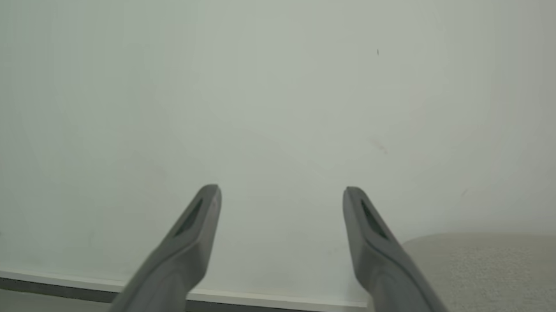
Q1. How far is the spot at pixel (162, 214) from where the picture was taken? In m, please.
A1. roughly 0.667 m

Q2. Which is at less depth: the spot at pixel (351, 83) or the spot at pixel (377, 240)?
A2. the spot at pixel (377, 240)

Q3. does the spot at pixel (366, 10) sit closer to the lens than the spot at pixel (369, 241) does
A3. no

Q4. what depth is the spot at pixel (211, 279) at
In m, please.
A4. roughly 0.705 m

Q5. How far away from the viewer does the spot at pixel (312, 85) sit? In m, please.
A5. roughly 0.543 m

